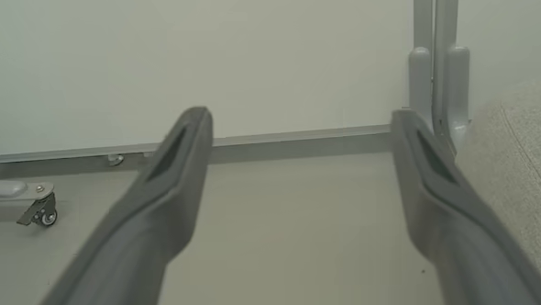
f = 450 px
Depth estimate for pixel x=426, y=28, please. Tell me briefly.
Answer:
The camera sees pixel x=426, y=28 at a depth of 0.757 meters.
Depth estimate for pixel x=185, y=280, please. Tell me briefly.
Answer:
The camera sees pixel x=185, y=280 at a depth of 0.763 meters.
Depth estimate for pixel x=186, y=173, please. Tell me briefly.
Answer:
The camera sees pixel x=186, y=173 at a depth of 0.093 meters.
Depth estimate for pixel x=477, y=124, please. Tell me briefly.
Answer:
The camera sees pixel x=477, y=124 at a depth of 0.471 meters.
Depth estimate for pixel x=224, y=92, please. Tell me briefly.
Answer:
The camera sees pixel x=224, y=92 at a depth of 0.874 meters.
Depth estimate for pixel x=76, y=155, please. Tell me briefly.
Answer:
The camera sees pixel x=76, y=155 at a depth of 1.000 meters.
